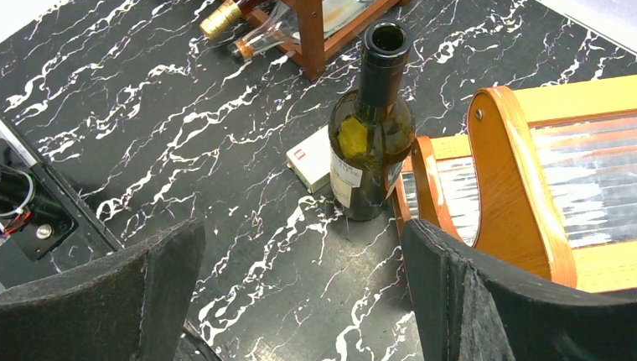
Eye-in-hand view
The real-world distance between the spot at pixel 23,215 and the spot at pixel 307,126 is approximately 40.1 centimetres.
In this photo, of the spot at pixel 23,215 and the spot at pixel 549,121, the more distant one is the spot at pixel 23,215.
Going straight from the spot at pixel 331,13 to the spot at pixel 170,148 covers 31.0 centimetres.
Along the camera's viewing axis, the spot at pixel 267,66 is 56.1 centimetres out.
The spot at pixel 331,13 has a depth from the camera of 54.5 centimetres.
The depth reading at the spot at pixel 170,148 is 52.2 centimetres.
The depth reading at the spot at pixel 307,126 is 52.2 centimetres.
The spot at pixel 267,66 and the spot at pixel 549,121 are 45.0 centimetres apart.
